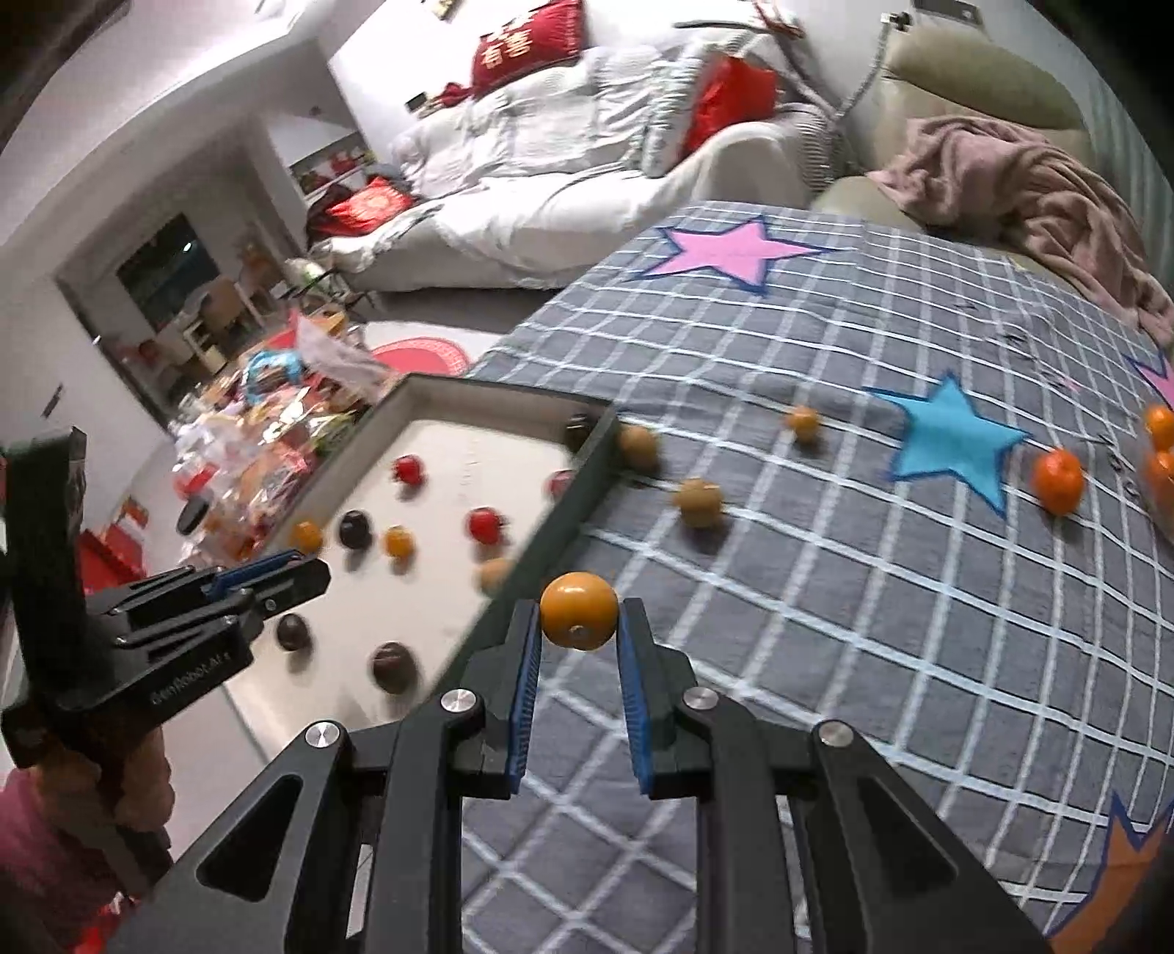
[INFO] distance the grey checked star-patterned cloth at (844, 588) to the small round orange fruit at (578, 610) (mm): 147
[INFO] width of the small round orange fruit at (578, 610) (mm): 21
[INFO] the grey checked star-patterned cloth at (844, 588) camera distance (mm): 187
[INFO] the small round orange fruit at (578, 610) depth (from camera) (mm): 118
